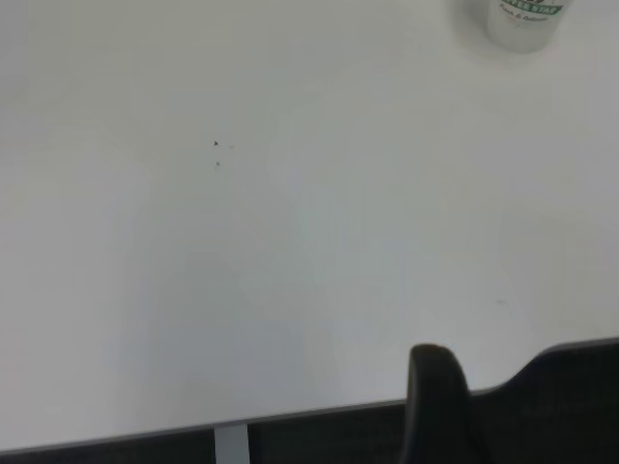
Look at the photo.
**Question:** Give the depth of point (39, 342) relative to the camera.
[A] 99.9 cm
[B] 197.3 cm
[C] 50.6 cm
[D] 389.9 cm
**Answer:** C

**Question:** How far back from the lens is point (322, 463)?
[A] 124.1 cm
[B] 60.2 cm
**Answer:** A

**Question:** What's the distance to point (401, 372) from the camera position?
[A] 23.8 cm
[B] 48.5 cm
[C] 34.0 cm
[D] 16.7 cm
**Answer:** B

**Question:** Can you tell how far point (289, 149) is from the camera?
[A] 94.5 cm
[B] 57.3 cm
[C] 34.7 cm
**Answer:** B

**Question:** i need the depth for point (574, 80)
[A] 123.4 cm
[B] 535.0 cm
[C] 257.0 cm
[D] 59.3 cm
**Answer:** D

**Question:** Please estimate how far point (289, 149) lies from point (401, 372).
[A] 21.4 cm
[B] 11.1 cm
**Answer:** A

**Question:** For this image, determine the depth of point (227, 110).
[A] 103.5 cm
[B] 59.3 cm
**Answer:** B

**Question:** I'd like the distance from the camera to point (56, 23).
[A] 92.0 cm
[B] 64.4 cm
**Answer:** B

